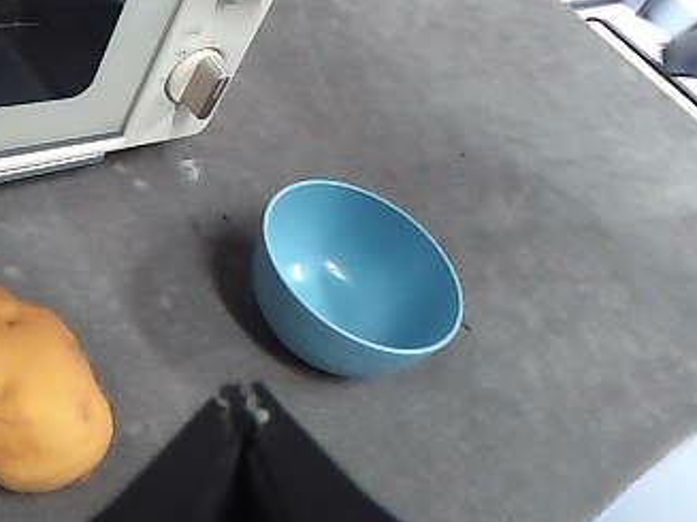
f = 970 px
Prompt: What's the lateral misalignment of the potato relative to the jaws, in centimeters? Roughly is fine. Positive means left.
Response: 9

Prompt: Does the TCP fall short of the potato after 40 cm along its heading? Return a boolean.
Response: false

